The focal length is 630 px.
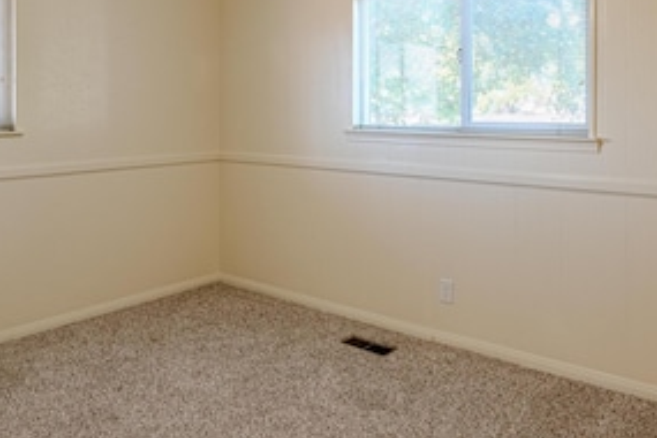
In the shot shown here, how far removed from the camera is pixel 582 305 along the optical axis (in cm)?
294

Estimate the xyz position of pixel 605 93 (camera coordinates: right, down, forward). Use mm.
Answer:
(1268, -576, 2702)

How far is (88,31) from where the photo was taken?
3.82 m

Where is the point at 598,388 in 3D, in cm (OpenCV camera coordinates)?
(124, 75, 290)

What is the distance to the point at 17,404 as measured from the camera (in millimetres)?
2982

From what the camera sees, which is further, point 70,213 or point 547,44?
point 70,213

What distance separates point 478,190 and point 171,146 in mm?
2201

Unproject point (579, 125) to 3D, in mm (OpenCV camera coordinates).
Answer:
(1194, -446, 2831)

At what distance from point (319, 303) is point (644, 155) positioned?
221 cm

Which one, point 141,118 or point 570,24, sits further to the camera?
point 141,118

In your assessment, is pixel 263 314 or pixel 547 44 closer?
pixel 547 44

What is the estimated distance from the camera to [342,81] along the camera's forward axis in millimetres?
3795

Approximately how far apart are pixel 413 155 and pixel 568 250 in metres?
1.00

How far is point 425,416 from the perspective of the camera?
273 centimetres

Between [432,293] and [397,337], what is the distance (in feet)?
1.06

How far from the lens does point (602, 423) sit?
2599 millimetres

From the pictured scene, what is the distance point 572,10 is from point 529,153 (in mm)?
721

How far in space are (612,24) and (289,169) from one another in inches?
88.8

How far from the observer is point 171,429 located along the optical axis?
8.93 ft

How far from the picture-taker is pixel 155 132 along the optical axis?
14.0ft

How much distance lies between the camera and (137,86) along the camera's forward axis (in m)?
4.11
